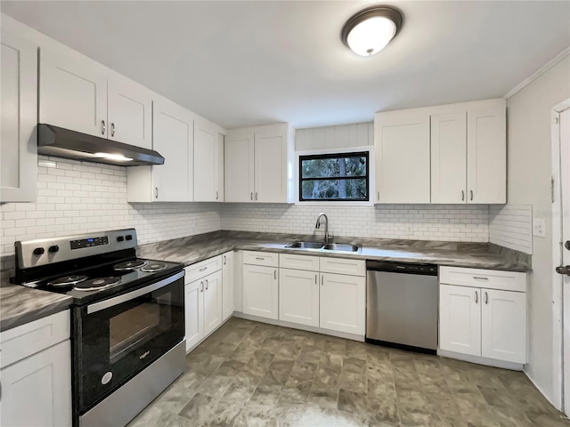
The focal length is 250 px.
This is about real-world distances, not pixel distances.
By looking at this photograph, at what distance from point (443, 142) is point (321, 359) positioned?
2482 millimetres

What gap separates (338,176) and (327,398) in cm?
244

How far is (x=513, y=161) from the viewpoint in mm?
2260

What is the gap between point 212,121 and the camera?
3.11 m

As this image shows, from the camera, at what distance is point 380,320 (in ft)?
8.07

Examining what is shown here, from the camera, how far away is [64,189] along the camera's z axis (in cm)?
187

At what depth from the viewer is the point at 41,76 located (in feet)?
4.83

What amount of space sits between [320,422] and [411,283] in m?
1.41

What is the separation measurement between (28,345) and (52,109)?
134 centimetres

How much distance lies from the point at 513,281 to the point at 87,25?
3.53 m

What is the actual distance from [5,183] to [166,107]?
4.74ft

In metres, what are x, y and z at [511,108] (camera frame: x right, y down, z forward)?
(2.10, -0.98, 2.28)

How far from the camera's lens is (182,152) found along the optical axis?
266 cm

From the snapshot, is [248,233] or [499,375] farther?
[248,233]

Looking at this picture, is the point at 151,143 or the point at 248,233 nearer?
the point at 151,143

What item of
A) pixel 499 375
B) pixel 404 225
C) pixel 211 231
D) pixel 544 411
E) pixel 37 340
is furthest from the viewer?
pixel 211 231

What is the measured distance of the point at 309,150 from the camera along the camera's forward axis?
3.40 meters

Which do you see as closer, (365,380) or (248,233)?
(365,380)

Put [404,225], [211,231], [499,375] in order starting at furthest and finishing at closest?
1. [211,231]
2. [404,225]
3. [499,375]

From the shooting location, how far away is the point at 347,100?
2.42 m

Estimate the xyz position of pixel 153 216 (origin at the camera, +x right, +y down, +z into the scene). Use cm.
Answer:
(-142, 3, 266)

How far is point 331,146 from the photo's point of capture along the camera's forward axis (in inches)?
130

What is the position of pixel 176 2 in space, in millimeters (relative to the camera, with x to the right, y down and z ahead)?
(-545, -1066, 1240)
